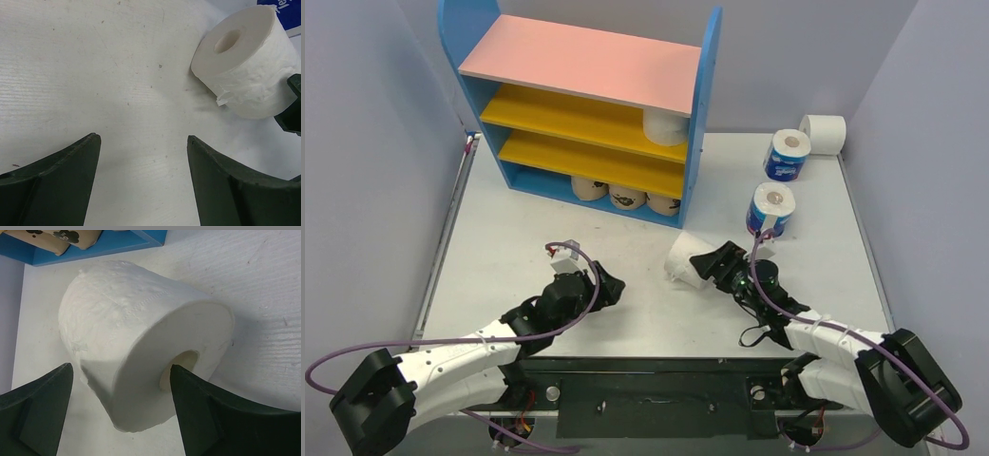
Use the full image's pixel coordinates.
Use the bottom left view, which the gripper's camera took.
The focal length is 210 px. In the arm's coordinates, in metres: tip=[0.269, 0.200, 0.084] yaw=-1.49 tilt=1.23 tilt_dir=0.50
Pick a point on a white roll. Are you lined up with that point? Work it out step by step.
White roll: at (139, 324)
Going straight down, the gripper lands at: (121, 367)
Gap right in the picture ≈ 0.044 m
Gap up in the picture ≈ 0.019 m
Picture right, in the arm's axes = (cos(yaw), sin(yaw)) = (cos(-1.49), sin(-1.49)) = (0.081, -0.997)
Picture up, in the arm's axes = (-sin(yaw), cos(yaw)) = (0.997, 0.081)
Move = gap right * picture right + gap up * picture up = 0.044 * (0.081, -0.997) + 0.019 * (0.997, 0.081) = (0.023, -0.042) m
Target = tip + move = (0.269, 0.200) + (0.023, -0.042) = (0.292, 0.158) m
Length of the move = sqrt(0.023^2 + (-0.042)^2) = 0.048 m
Lined up (within 0.02 m)? 0.048 >= 0.02, so no
